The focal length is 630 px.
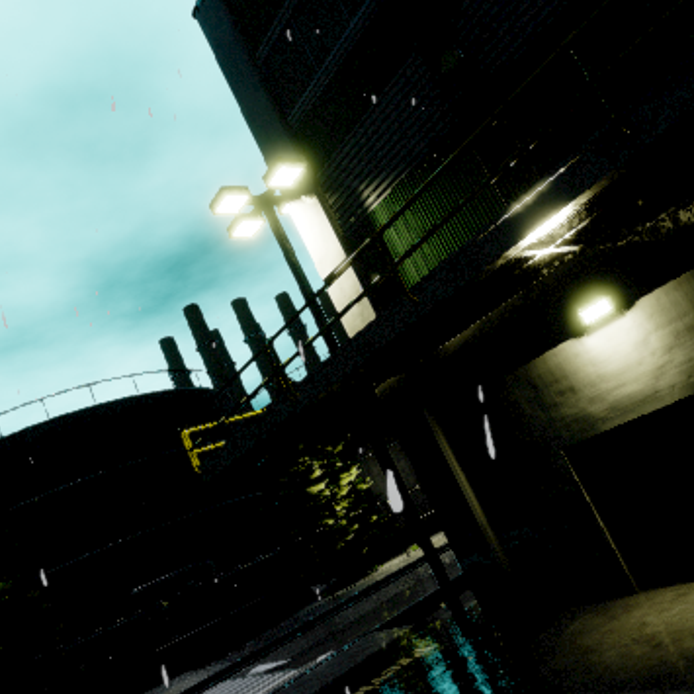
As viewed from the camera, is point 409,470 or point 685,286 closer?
point 685,286

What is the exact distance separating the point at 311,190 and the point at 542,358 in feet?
19.4

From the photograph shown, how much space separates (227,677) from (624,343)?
1737 cm

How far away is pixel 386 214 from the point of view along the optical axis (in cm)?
1207

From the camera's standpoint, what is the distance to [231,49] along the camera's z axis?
47.0 feet

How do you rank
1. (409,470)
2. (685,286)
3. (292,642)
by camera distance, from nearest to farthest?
(685,286), (292,642), (409,470)

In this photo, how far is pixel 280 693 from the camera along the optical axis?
13.4m

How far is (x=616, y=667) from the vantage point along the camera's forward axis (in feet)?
23.9

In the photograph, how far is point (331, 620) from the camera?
22.7 metres

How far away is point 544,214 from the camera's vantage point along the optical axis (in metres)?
6.63

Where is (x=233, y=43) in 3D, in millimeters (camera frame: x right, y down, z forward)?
(-2581, -6742, 14235)

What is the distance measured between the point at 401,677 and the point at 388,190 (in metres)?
8.73

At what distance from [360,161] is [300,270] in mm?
2522

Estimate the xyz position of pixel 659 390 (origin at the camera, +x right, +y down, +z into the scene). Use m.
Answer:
(4.32, 0.61, 8.99)

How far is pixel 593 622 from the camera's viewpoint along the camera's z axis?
9.19 m

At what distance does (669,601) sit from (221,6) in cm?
1441

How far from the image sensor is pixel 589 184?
6.27 m

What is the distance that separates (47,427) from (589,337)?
24241 millimetres

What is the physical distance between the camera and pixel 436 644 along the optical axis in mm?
11766

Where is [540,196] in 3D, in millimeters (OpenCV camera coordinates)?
(1952, -1529, 6637)

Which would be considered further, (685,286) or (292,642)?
(292,642)

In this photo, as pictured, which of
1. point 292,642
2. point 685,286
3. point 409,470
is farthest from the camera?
point 409,470
